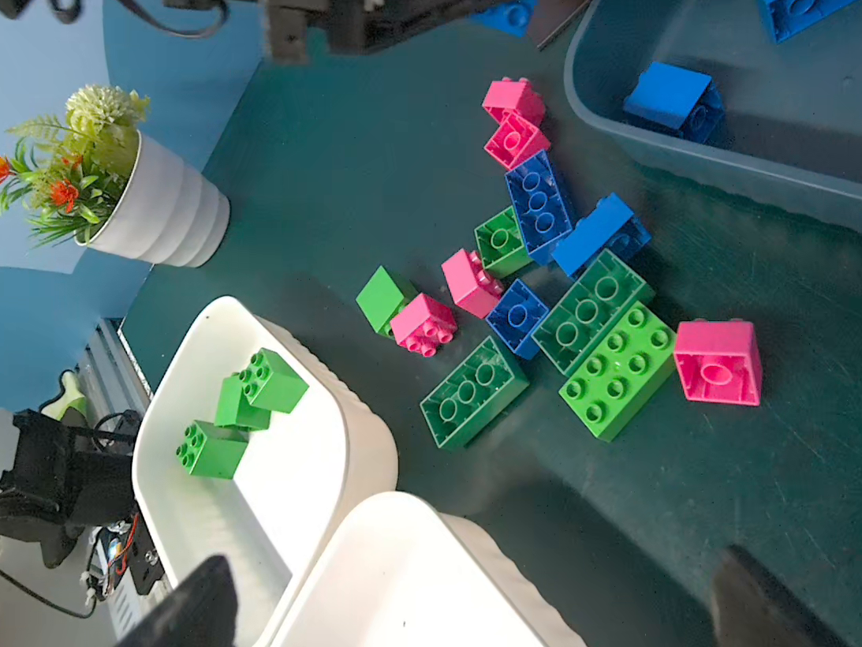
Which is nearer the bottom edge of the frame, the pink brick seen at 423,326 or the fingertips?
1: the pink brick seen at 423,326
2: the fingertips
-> 2: the fingertips
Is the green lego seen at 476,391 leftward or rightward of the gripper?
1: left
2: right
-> 2: right
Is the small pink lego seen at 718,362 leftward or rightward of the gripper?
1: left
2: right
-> 2: right
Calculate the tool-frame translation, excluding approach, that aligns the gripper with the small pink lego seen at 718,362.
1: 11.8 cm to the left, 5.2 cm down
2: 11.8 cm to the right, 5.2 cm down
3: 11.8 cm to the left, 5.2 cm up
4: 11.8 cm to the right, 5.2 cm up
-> 2: 11.8 cm to the right, 5.2 cm down
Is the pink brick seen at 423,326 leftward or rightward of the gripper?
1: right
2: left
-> 2: left
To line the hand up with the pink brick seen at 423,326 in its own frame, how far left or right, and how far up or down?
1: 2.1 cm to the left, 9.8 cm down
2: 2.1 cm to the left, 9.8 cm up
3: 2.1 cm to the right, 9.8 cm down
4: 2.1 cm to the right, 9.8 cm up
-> 1: 2.1 cm to the left, 9.8 cm down
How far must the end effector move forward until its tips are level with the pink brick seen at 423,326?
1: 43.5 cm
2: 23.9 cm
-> 2: 23.9 cm
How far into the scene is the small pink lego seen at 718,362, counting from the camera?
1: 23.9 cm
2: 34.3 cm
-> 1: 23.9 cm
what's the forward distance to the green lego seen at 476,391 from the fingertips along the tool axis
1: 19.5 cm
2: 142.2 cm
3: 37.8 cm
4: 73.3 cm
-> 1: 19.5 cm
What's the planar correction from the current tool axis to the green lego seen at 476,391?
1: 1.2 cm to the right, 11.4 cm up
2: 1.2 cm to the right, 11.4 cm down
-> 2: 1.2 cm to the right, 11.4 cm down
